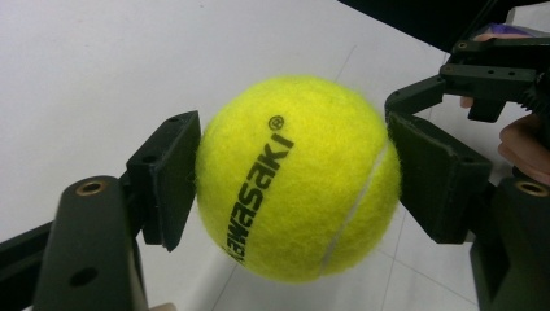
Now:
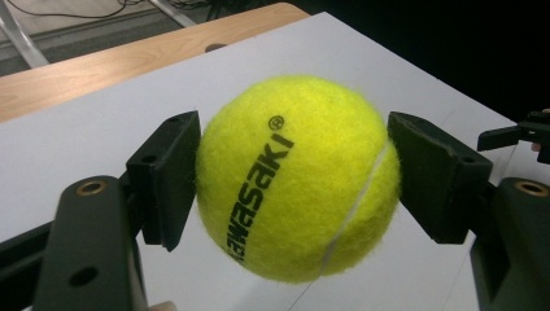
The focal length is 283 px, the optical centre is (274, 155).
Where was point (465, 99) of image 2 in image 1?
[369, 23]
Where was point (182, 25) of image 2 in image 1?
out of view
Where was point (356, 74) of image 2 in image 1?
[197, 16]
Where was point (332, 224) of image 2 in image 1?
moved
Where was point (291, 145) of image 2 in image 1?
moved
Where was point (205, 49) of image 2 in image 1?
out of view
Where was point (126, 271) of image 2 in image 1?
on the gripper
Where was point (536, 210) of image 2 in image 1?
on the gripper
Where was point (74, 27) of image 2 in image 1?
out of view
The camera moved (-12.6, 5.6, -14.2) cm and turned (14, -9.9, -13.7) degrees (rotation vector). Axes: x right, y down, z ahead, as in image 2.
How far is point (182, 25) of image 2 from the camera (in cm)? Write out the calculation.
Match in image 1: out of view, so can't triangulate
Estimated depth ≈ 167.0 cm
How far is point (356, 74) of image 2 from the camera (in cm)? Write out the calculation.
Match in image 1: (197, 16)
Lens distortion: small
With the camera's turn undone = (197, 16) rotated by (-14, 9.9, 13.7) degrees = (275, 89)
Disparity in x = 275 − 356 = -81 px
Pixels from centre = 275 − 274 = 1 px
Depth = (focal length × move right − pixels from centre × move ahead) / disparity = (283 × (-12.6) − 1 × (-14.2)) / (-81) = (-3565.8 − (-14.2)) / (-81) = -3551.6 / (-81) = 43.8 cm
